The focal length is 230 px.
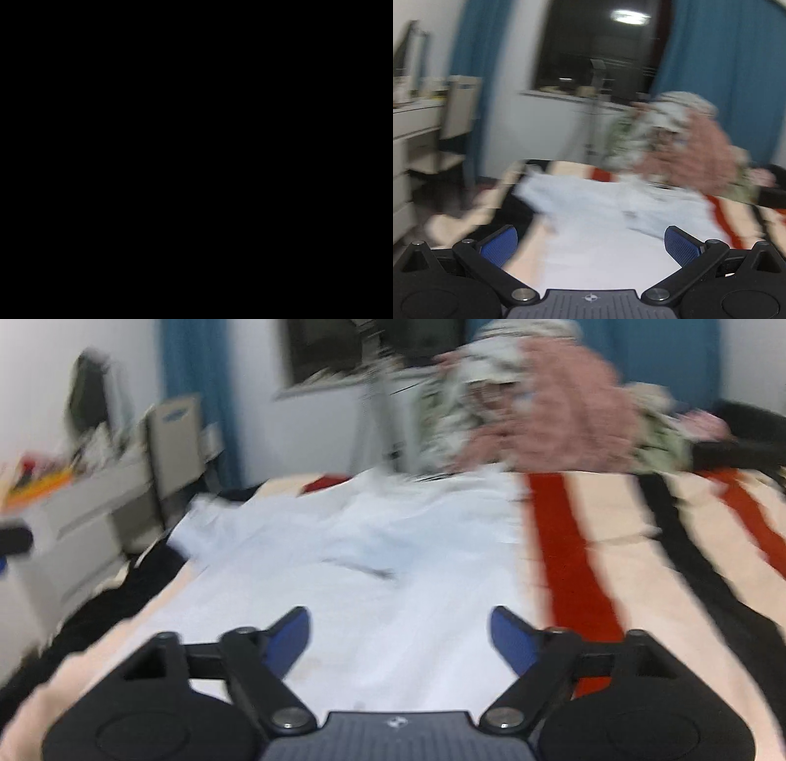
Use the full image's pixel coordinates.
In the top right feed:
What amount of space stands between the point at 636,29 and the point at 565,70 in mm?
711

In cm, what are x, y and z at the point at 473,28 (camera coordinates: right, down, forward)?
(-93.4, -108.0, 147.4)

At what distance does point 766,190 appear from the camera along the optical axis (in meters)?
1.138

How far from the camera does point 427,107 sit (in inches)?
40.18

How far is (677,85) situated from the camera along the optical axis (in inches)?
64.95

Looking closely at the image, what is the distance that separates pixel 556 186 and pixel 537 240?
21.5cm

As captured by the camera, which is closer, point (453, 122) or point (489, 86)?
point (453, 122)

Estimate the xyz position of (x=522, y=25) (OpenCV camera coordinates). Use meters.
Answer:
(-0.552, -1.122, 1.622)

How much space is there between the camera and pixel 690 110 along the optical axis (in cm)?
133.7

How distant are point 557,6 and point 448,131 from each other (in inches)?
54.91

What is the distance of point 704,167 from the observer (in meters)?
1.202

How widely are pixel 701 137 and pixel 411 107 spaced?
161.4 centimetres

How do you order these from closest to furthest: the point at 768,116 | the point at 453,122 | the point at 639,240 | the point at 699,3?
1. the point at 639,240
2. the point at 453,122
3. the point at 699,3
4. the point at 768,116

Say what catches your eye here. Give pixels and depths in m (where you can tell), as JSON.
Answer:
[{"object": "chair", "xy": [457, 118], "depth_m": 1.123}, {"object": "pale blue-white garment", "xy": [599, 220], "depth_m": 0.496}, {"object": "dark window", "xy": [604, 29]}]

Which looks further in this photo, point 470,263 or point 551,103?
point 551,103

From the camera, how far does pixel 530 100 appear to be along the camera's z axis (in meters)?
1.784

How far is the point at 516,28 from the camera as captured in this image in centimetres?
162.3

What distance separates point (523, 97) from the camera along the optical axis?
177.9 centimetres
